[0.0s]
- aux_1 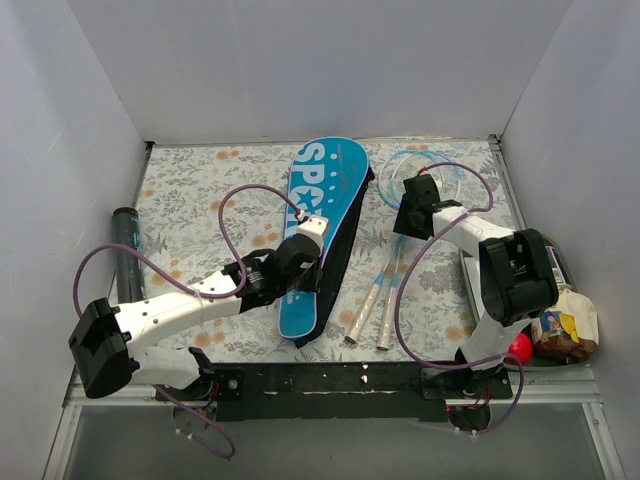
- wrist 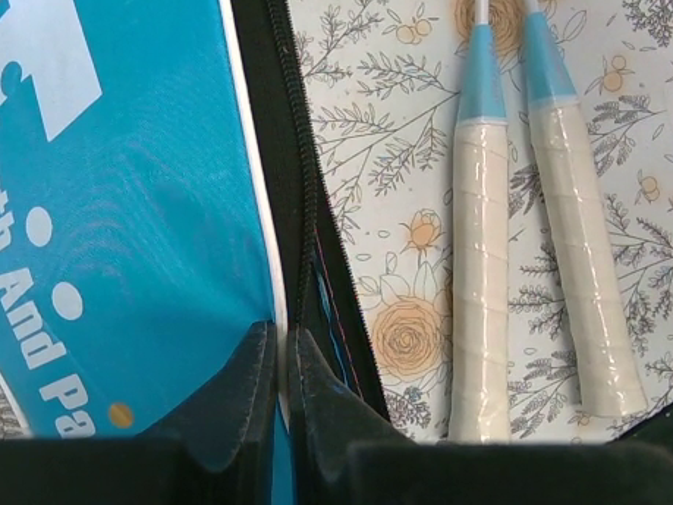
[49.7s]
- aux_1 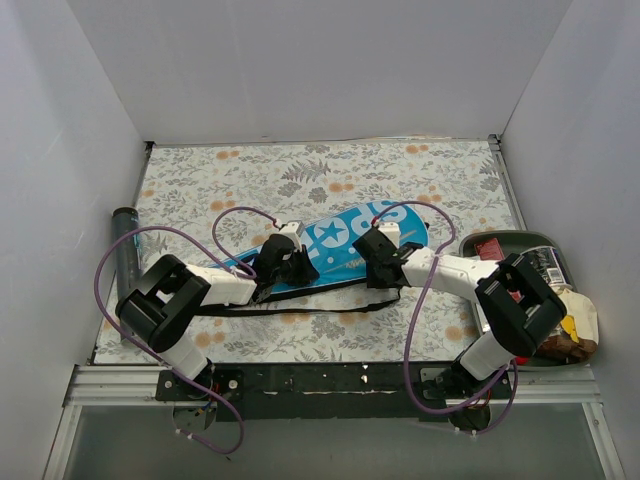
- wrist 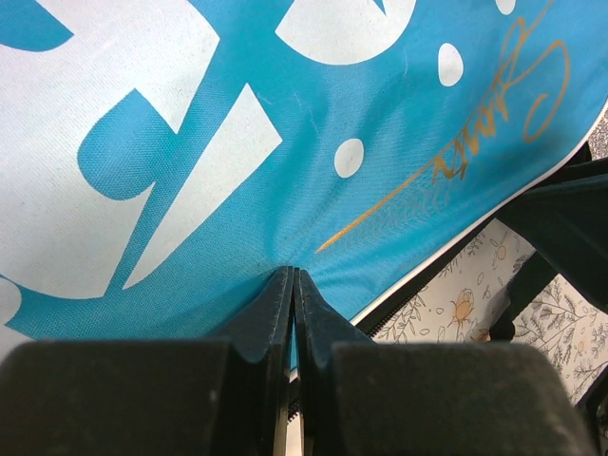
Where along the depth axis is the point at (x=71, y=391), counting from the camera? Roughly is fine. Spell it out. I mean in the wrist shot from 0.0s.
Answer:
one hundred eighty-two millimetres
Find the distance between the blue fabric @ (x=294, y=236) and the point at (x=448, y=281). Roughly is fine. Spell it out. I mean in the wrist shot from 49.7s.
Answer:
one hundred fifteen millimetres
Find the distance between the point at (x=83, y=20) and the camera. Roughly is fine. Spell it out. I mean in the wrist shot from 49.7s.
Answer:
ninety-six millimetres
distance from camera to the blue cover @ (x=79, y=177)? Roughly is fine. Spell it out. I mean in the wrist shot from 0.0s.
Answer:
one hundred sixty-six millimetres
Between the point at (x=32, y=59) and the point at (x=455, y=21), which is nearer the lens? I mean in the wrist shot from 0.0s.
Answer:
the point at (x=32, y=59)
